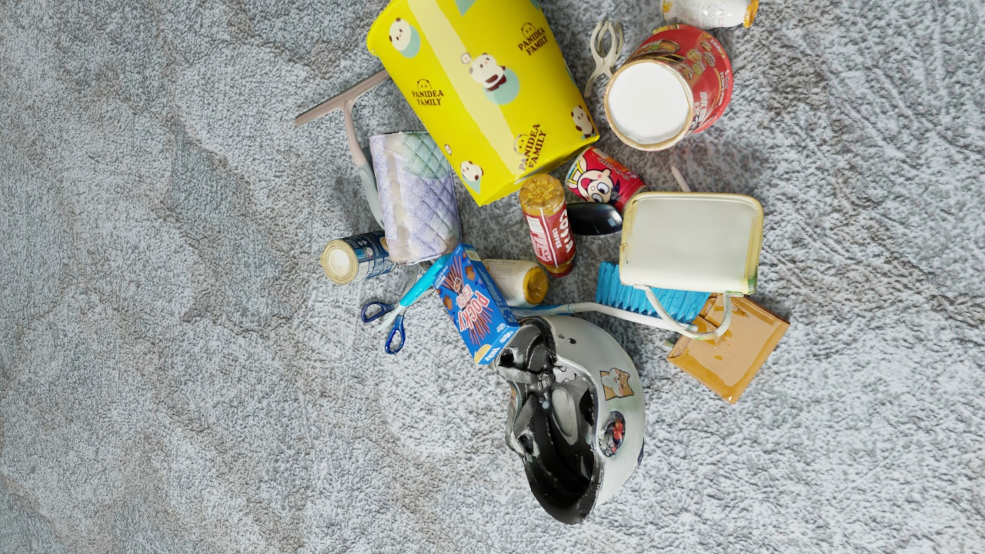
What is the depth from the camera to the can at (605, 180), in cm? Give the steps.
Opposite edges: (582, 152), (642, 191)
Actual size parallel to the image plane ≈ 9.6 cm
Size in pixels = √((642 − 582)² + (191 − 152)²) = 72 px
Focal length ≈ 710 px
Depth = focal length × actual size / size in pixels = 710 × 9.6 / 72 = 94.7 cm
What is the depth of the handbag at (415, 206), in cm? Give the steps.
Opposite edges: (406, 131), (427, 260)
Actual size parallel to the image plane ≈ 19.6 cm
Size in pixels = √((427 − 406)² + (260 − 131)²) = 131 px
Depth = focal length × actual size / size in pixels = 710 × 19.6 / 131 = 106.2 cm
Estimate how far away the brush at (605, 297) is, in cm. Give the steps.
Opposite edges: (512, 310), (696, 325)
Actual size parallel to the image plane ≈ 25.9 cm
Size in pixels = √((696 − 512)² + (325 − 310)²) = 185 px
Depth = focal length × actual size / size in pixels = 710 × 25.9 / 185 = 99.4 cm
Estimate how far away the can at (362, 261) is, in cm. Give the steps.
Opposite edges: (321, 265), (387, 249)
Actual size parallel to the image plane ≈ 11.1 cm
Size in pixels = √((387 − 321)² + (265 − 249)²) = 68 px
Depth = focal length × actual size / size in pixels = 710 × 11.1 / 68 = 115.9 cm
